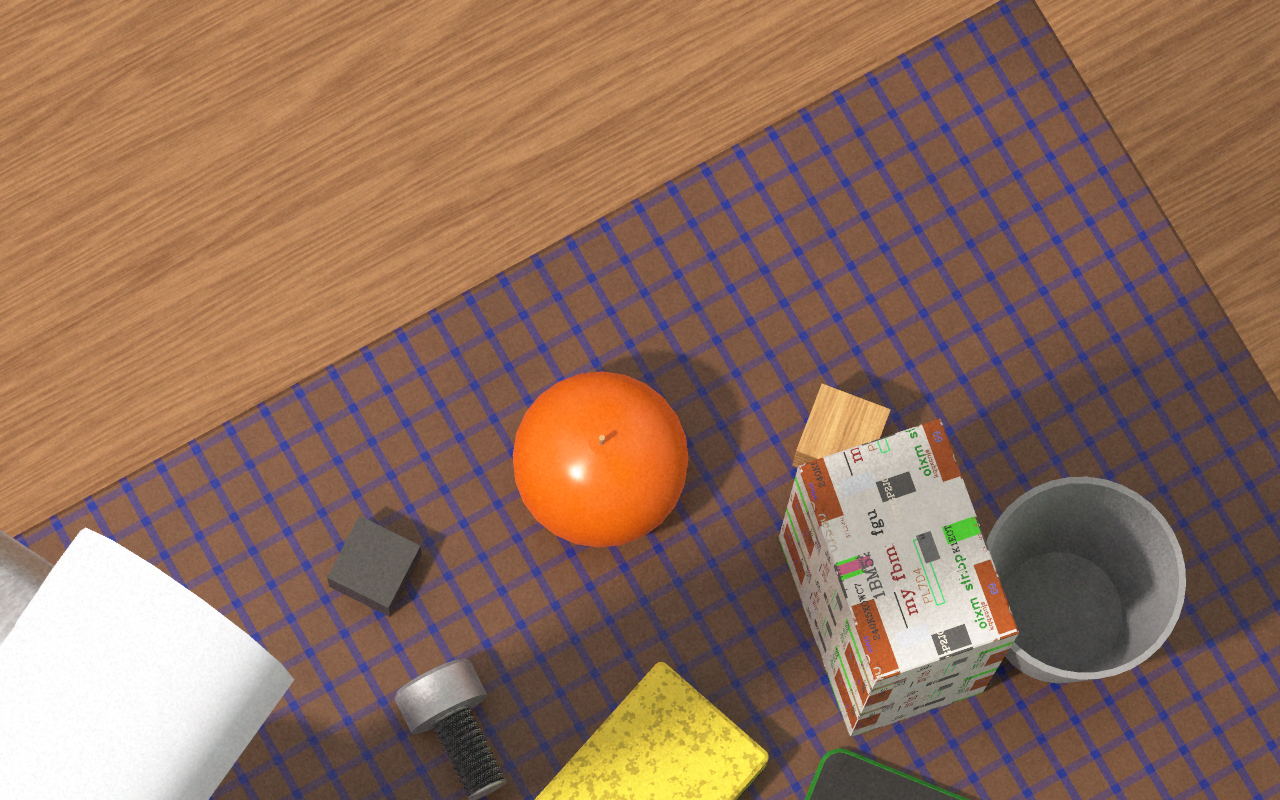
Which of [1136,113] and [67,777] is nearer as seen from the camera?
[67,777]

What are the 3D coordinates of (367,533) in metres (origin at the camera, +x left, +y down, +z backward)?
(0.123, 0.060, -2.055)

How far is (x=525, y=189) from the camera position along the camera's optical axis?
3092mm

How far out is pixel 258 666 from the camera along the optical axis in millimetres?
1235

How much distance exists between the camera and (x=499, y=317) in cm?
210.3

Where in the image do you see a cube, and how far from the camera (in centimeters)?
(839, 425), 206.1 centimeters

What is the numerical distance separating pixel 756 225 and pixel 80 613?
92.3 centimetres

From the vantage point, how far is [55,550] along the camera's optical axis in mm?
2075

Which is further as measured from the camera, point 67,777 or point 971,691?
point 971,691

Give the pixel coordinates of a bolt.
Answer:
(453, 722)

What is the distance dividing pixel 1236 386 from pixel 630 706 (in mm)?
321

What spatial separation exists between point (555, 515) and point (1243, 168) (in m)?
1.186

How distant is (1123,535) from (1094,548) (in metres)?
0.034

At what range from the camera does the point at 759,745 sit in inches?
80.12

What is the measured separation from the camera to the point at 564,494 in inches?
79.53

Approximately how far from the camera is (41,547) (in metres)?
2.075

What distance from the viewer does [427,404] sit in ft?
6.868

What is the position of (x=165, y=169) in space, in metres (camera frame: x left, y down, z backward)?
(0.322, -0.156, -3.090)

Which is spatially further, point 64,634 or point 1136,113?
point 1136,113
